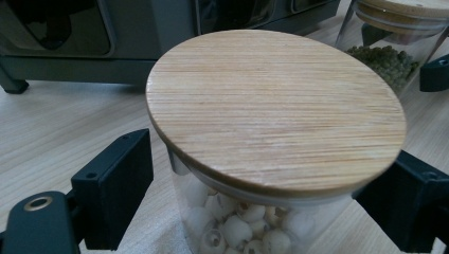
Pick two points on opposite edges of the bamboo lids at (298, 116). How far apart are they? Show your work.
Physical size ≈ 8.0 cm
Opposite edges: (147, 98), (404, 130)
Size in the image = √((404 - 147)² + (130 - 98)²) = 259 px
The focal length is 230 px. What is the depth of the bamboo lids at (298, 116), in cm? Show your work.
Depth = focal length · physical size / size in the image = 230 · 8.0 / 259 = 7.1 cm
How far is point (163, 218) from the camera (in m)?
0.156
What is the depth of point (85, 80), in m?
0.235
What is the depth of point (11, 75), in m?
0.231
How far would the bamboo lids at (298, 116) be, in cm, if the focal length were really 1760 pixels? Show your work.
Depth = focal length · physical size / size in the image = 1760 · 8.0 / 259 = 54.4 cm
